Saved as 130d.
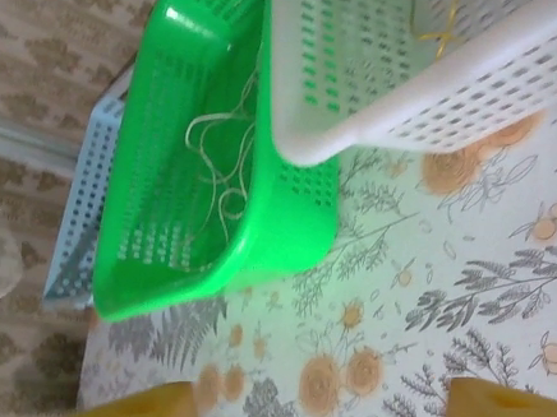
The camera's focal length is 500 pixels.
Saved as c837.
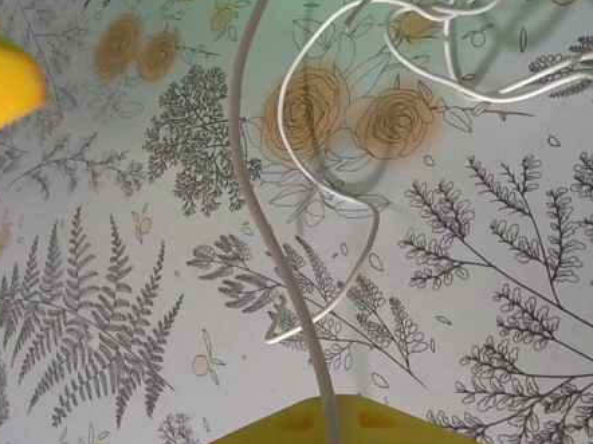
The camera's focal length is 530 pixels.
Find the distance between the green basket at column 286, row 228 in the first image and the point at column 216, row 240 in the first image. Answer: 19.5 cm
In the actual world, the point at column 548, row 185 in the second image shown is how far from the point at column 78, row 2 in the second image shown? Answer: 30.9 cm
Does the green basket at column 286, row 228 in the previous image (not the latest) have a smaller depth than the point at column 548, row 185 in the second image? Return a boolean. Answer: False
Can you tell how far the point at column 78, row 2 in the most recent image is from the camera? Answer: 33.4 cm
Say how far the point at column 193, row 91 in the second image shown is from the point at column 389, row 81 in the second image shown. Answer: 10.2 cm
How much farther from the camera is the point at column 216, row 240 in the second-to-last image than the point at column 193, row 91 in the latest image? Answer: 25.3 cm
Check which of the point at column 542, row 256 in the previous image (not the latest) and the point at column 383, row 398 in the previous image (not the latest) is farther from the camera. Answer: The point at column 383, row 398 in the previous image (not the latest)
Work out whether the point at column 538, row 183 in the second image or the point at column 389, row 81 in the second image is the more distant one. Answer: The point at column 389, row 81 in the second image
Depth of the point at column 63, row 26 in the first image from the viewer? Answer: 63.6 cm
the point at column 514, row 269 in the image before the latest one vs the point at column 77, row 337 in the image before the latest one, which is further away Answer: The point at column 77, row 337 in the image before the latest one
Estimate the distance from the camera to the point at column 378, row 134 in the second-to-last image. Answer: 20.5 cm
